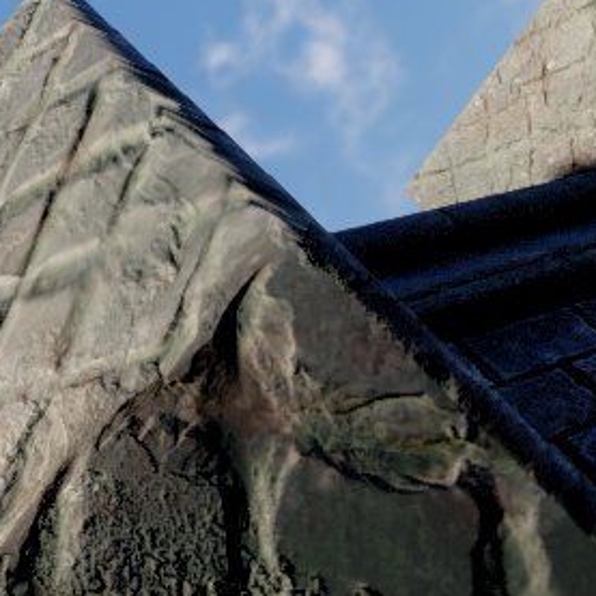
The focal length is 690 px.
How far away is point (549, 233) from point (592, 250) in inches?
13.9

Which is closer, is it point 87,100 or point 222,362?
point 222,362

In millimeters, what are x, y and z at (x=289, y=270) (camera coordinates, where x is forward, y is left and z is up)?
(863, 14, 36)

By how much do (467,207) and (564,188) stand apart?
38cm

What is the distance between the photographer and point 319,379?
833mm

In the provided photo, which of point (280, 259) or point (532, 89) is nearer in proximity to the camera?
point (280, 259)

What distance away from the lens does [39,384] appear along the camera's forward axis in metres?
0.99

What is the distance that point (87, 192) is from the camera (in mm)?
1122

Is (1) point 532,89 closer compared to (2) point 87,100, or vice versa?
(2) point 87,100

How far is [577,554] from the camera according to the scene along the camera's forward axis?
0.73 m

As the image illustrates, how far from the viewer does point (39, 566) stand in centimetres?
90

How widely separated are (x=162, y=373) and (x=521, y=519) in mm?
454

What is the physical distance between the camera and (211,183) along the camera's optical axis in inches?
37.9

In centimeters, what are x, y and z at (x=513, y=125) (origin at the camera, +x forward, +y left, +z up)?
(287, -85, 70)

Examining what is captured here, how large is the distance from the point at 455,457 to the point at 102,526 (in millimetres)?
458

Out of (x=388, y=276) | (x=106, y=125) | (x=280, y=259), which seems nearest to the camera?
(x=280, y=259)

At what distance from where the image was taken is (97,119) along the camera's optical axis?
1.20 m

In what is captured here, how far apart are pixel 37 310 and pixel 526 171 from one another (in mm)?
2303

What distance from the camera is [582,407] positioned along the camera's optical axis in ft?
4.91

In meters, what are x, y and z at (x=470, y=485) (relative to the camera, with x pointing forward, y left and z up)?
(0.77, -0.18, -0.20)

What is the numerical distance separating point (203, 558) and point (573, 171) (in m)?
2.31

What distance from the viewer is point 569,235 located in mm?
2009

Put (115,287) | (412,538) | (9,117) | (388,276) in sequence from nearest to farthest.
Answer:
(412,538)
(115,287)
(9,117)
(388,276)
